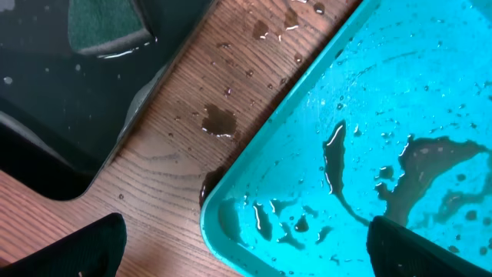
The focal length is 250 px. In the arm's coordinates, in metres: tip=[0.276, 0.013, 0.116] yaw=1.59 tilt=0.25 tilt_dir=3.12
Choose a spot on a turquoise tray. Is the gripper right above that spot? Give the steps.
Turquoise tray: at (370, 146)
Where the gripper would land: (244, 151)
Gap right in the picture ≈ 0.106 m
Gap up in the picture ≈ 0.005 m
Picture right, in the arm's axes = (cos(yaw), sin(yaw)) = (cos(1.59), sin(1.59)) = (-0.019, 1.000)
Picture up, in the arm's axes = (-sin(yaw), cos(yaw)) = (-1.000, -0.019)
Move = gap right × picture right + gap up × picture up = 0.106 × (-0.019, 1.000) + 0.005 × (-1.000, -0.019) = (-0.007, 0.106) m
Goal = tip + move = (0.276, 0.013) + (-0.007, 0.106) = (0.269, 0.119) m
Distance to move = √((-0.007)² + 0.106²) = 0.106 m
Lined up (within 0.02 m)? 0.106 ≥ 0.02, so no
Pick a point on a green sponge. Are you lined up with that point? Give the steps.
Green sponge: at (106, 23)
Where the gripper would land: (244, 151)
Gap right in the picture ≈ -0.094 m
Gap up in the picture ≈ 0.095 m
Picture right, in the arm's axes = (cos(yaw), sin(yaw)) = (cos(1.59), sin(1.59)) = (-0.019, 1.000)
Picture up, in the arm's axes = (-sin(yaw), cos(yaw)) = (-1.000, -0.019)
Move = gap right × picture right + gap up × picture up = -0.094 × (-0.019, 1.000) + 0.095 × (-1.000, -0.019) = (-0.093, -0.096) m
Goal = tip + move = (0.276, 0.013) + (-0.093, -0.096) = (0.183, -0.083) m
Distance to move = √((-0.093)² + (-0.096)²) = 0.134 m
Lined up (within 0.02 m)? 0.134 ≥ 0.02, so no
